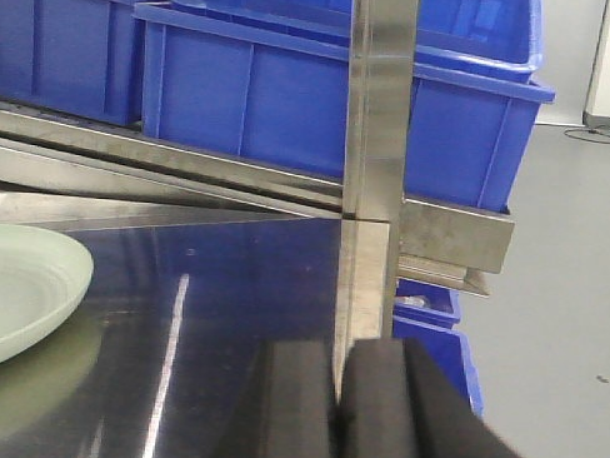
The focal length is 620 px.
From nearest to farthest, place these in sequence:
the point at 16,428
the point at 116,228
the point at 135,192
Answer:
the point at 16,428 < the point at 116,228 < the point at 135,192

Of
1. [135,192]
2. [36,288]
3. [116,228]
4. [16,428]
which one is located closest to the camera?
[16,428]

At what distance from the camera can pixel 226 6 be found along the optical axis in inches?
27.20

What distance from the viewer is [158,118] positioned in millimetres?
716

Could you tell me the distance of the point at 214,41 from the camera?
26.66 inches

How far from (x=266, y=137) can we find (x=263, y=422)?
625 mm

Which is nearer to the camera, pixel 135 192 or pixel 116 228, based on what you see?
pixel 116 228

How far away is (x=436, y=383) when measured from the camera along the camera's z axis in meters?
0.100

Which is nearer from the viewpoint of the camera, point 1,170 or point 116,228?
point 116,228

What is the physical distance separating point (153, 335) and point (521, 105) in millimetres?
461

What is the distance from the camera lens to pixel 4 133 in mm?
723

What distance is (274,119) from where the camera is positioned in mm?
690

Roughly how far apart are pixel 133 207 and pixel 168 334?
0.269 m

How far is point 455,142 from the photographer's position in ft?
2.265

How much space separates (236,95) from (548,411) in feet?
3.884

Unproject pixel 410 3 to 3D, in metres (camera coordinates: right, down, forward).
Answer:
(0.100, -0.215, 0.579)

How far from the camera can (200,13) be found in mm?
686

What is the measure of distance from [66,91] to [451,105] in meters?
0.475

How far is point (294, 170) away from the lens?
0.711m

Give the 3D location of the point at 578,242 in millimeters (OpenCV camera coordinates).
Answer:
(1093, 53, 2428)

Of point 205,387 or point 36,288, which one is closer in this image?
point 205,387

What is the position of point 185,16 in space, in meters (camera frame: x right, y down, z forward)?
(-0.129, -0.230, 0.672)

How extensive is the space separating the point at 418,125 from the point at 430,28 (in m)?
0.304
